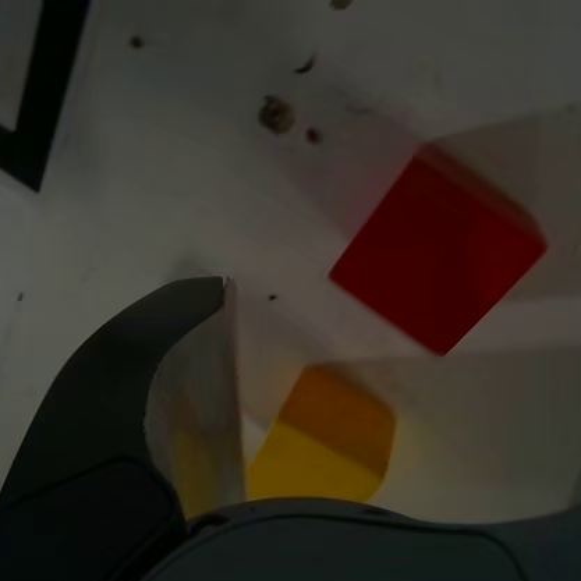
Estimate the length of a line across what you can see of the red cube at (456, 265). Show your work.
Real size ≈ 3.9 cm
Endpoints: (377, 208), (501, 298)
Size in pixels = √((501 − 377)² + (298 − 208)²) = 153 px
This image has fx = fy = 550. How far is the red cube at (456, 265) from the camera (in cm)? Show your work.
Depth = focal length × real size ÷ size in pixels = 550 × 3.9 ÷ 153 = 14.0 cm
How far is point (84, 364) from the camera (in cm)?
9.0
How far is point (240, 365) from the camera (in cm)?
22.3
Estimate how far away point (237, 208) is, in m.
0.196
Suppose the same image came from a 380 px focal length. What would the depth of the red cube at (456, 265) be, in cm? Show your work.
Depth = focal length × real size ÷ size in pixels = 380 × 3.9 ÷ 153 = 9.7 cm
